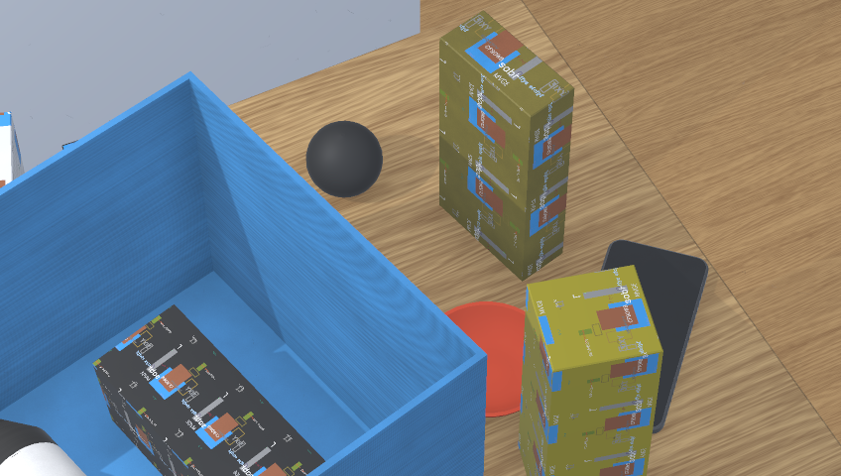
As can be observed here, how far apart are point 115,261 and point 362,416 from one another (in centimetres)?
20.4

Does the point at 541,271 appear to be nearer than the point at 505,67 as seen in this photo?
No

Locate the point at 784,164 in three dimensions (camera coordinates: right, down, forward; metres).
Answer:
(0.436, -0.088, 2.840)

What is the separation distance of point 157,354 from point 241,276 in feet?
0.40

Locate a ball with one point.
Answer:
(344, 159)

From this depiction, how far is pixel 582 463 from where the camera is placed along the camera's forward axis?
156.6cm

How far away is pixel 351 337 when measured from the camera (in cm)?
160.1

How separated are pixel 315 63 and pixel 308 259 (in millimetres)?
637

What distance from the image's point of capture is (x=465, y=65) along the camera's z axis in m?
1.63

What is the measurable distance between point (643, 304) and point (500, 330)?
9.06 inches

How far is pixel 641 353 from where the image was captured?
147.6 cm

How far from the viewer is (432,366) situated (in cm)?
151.3

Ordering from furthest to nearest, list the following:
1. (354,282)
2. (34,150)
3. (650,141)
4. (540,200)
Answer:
(650,141)
(34,150)
(540,200)
(354,282)

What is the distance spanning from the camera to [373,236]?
1776 mm

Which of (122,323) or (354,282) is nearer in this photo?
(354,282)

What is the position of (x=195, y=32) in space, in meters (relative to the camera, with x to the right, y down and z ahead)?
(-0.197, -0.181, 2.087)

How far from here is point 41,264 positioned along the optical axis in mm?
1601

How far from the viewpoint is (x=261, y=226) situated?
5.326 feet
